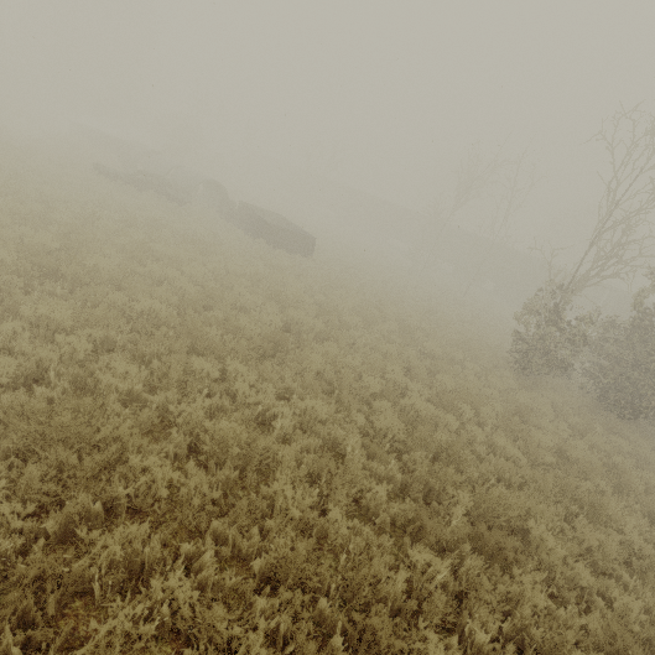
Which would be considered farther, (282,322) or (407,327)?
(407,327)

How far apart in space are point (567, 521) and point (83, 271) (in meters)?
10.9

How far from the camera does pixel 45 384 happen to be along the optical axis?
590 centimetres

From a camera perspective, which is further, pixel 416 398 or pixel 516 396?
pixel 516 396

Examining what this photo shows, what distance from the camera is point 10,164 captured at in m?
14.9

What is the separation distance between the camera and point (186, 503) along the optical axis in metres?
4.59

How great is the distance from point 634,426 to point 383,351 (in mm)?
9667

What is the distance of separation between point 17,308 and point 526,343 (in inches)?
595

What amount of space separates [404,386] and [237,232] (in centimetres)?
1348

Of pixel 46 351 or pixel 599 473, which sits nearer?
pixel 46 351

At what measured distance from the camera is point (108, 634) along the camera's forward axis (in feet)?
11.0

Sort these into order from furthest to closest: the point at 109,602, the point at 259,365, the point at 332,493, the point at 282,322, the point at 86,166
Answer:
the point at 86,166 → the point at 282,322 → the point at 259,365 → the point at 332,493 → the point at 109,602

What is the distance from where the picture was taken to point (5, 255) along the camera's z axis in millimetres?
7834

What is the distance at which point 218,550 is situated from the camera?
4.30 metres

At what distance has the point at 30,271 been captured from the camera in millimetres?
7948

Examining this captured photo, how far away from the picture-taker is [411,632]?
13.8 feet

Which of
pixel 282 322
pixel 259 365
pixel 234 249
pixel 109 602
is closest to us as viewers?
pixel 109 602

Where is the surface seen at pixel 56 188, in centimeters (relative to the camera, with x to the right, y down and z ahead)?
(-940, -484, 1416)

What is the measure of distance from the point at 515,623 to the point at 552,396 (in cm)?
1039

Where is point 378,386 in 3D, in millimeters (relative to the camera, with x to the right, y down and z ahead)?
(1106, 1269, 8478)

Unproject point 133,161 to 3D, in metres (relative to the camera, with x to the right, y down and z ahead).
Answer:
(-13.70, -11.77, 28.50)

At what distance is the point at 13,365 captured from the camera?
5.24m

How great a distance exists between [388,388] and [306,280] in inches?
313
